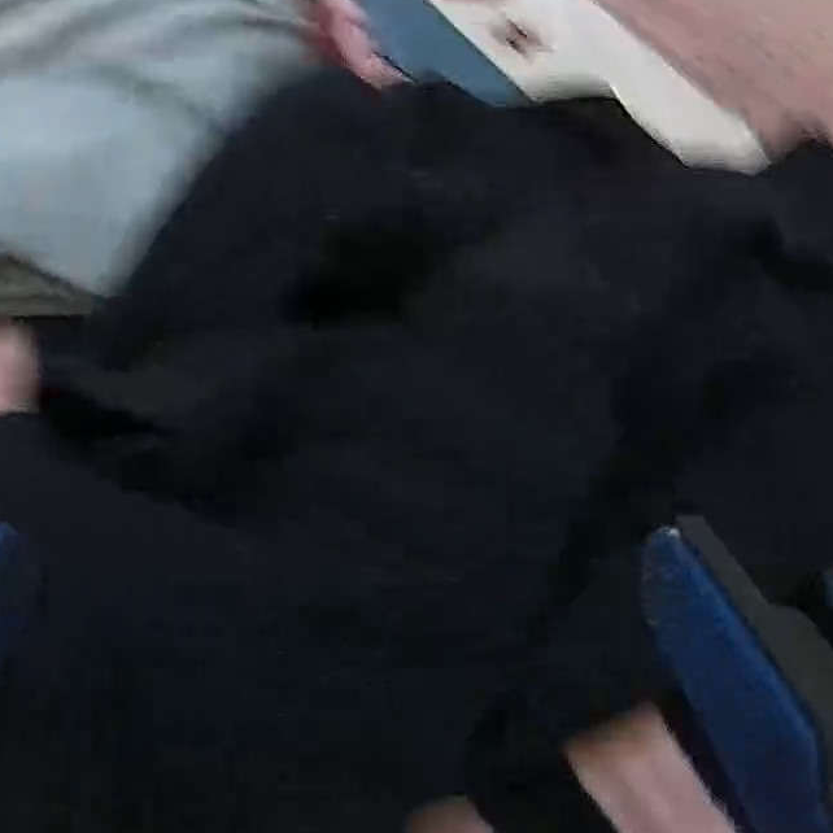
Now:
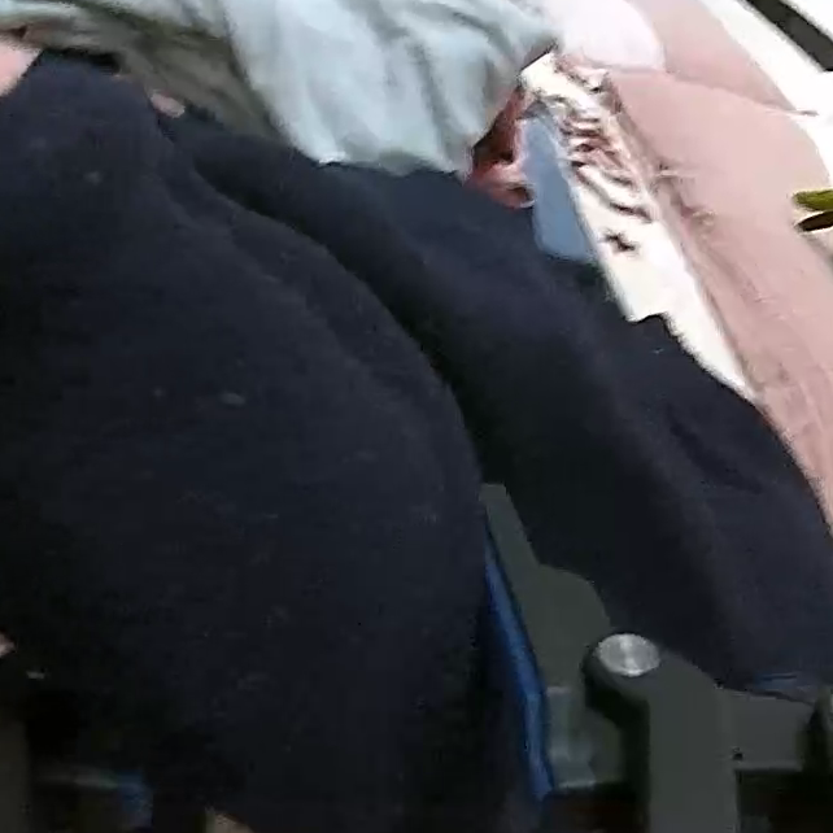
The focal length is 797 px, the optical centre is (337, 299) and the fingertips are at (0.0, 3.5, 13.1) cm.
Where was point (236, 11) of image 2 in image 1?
out of view
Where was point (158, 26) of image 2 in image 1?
out of view
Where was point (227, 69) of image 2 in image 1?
[22, 273]
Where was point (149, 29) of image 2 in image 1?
out of view
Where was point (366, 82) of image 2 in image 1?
[164, 173]
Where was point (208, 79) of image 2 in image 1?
[13, 292]
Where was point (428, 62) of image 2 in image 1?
[199, 106]
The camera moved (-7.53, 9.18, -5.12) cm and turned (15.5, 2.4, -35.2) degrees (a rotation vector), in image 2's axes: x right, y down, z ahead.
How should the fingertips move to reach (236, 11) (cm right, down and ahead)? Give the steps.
In image 1: out of view, so can't triangulate
Estimated depth ≈ 32.5 cm
Right of the camera ≈ -4.3 cm
Down from the camera ≈ -12.4 cm
From the fingertips = (right, down, depth) - fingertips = (-4.3, -12.4, 32.5) - (0.0, 3.5, 13.1) = (-4.3, -15.9, 19.4) cm
Between the fingers? no
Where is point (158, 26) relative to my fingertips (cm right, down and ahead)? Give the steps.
In image 1: out of view, so can't triangulate
Estimated depth ≈ 31.9 cm
Right of the camera ≈ -7.6 cm
Down from the camera ≈ -11.6 cm
From the fingertips = (right, down, depth) - fingertips = (-7.6, -11.6, 31.9) - (0.0, 3.5, 13.1) = (-7.6, -15.1, 18.8) cm
Between the fingers? no
